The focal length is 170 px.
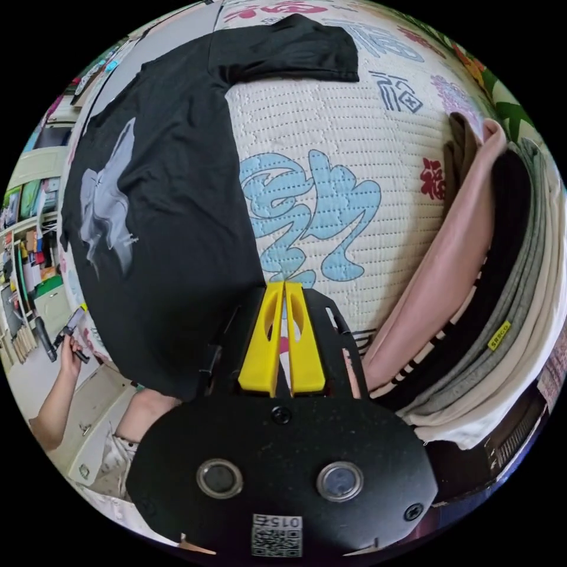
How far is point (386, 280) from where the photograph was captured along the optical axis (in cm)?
21.0

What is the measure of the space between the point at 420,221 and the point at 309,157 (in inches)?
6.72

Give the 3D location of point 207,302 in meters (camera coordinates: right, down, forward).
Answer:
(-0.118, 0.023, 0.249)

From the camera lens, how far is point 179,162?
17.2 cm

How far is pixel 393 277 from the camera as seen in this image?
20.6cm

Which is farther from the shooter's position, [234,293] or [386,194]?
[234,293]

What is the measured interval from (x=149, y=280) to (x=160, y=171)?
188 mm

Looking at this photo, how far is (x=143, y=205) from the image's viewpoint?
20.0cm

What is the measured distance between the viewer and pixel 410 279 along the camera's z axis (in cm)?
20.2

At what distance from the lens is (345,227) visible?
0.638 ft

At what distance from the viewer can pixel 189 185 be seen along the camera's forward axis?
0.608 feet

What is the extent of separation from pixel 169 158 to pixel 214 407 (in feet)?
0.980

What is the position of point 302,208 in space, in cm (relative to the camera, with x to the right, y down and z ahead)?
(2.7, -9.9, 19.5)

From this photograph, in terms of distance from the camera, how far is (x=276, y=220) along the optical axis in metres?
0.205

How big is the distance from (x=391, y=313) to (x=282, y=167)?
245mm

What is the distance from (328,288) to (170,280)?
25.3 cm

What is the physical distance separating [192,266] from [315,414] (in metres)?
0.246

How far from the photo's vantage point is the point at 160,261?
9.20 inches

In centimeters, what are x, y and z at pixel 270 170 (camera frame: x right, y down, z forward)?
(-1.4, -14.9, 18.2)
